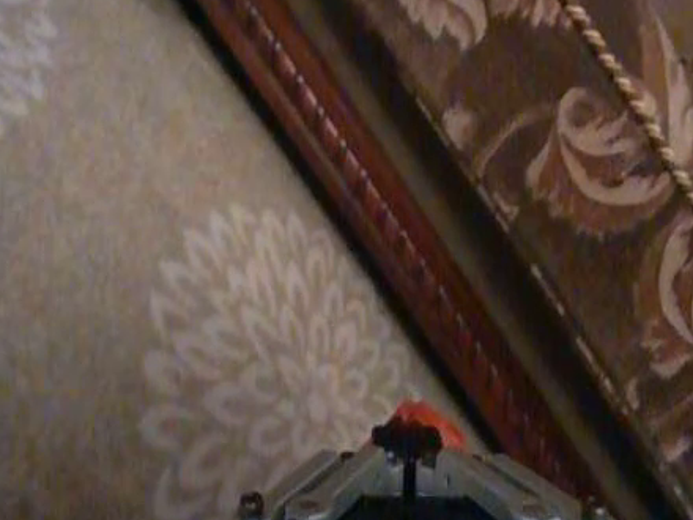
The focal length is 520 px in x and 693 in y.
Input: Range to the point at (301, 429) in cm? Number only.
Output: 62.2
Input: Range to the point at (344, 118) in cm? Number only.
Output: 66.3
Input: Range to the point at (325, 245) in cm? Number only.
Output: 78.7
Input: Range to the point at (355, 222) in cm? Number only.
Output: 71.2
